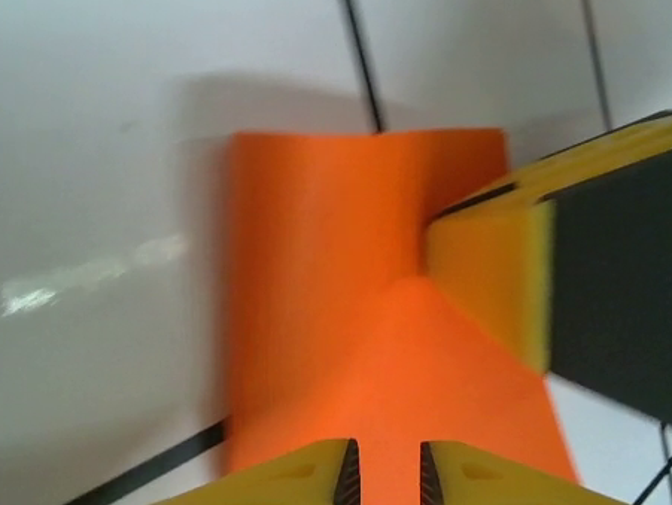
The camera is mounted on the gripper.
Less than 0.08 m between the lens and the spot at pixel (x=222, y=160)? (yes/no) No
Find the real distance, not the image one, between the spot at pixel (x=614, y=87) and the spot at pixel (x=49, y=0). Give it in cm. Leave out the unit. 17.3
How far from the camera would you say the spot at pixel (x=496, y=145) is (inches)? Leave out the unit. 6.2
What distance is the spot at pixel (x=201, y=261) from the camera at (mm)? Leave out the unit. 110
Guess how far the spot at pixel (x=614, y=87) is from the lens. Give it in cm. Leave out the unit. 19.5
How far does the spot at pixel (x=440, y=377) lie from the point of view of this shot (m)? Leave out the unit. 0.144
